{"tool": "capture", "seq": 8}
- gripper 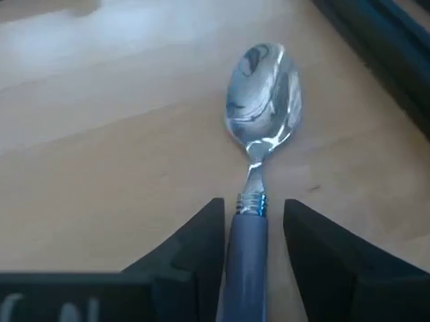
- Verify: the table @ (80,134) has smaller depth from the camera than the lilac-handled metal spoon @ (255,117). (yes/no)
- no
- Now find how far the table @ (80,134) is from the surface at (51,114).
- 2.4 cm
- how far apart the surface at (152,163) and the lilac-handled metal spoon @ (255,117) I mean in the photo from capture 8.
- 5.0 cm
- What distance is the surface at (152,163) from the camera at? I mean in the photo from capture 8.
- 13.0 cm
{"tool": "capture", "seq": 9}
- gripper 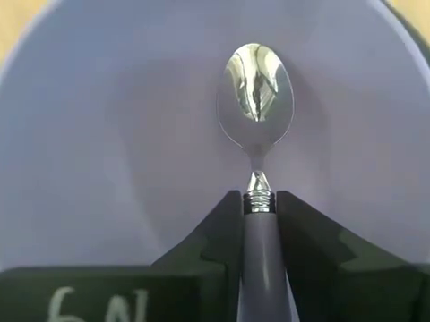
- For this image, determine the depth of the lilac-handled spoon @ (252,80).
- 12.0 cm
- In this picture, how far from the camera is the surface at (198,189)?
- 16.6 cm
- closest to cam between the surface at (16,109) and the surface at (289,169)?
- the surface at (16,109)
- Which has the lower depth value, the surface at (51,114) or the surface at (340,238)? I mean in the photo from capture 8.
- the surface at (340,238)
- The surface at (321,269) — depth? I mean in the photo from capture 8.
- 7.0 cm
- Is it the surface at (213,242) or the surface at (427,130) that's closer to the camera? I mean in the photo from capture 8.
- the surface at (213,242)
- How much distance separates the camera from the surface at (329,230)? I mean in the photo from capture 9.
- 7.1 cm
